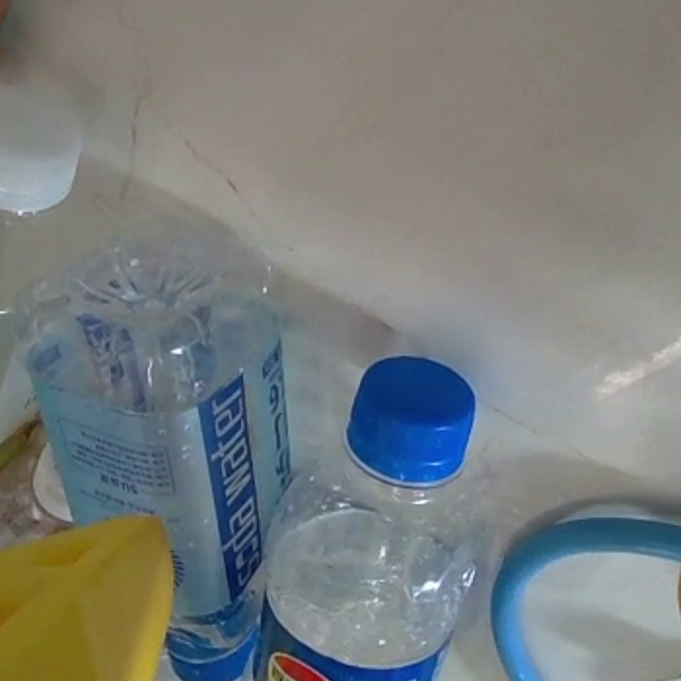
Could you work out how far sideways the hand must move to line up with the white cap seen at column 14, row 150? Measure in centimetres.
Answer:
left by 10.1
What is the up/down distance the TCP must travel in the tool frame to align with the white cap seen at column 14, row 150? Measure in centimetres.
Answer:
up by 1.7
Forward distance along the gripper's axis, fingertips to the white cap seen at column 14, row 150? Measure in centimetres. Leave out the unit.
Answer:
11.1
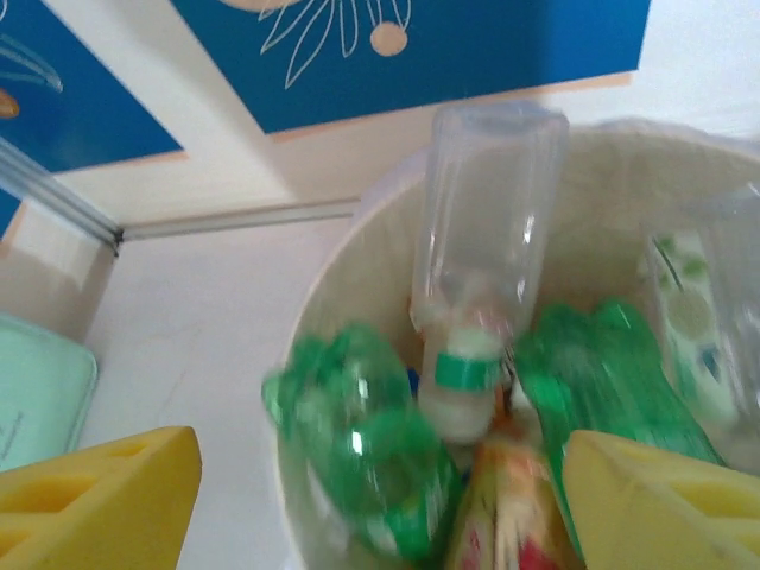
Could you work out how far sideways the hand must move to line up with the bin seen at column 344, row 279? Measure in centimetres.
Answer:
left by 2.2
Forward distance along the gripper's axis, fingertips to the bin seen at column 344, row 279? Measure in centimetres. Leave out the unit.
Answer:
17.8
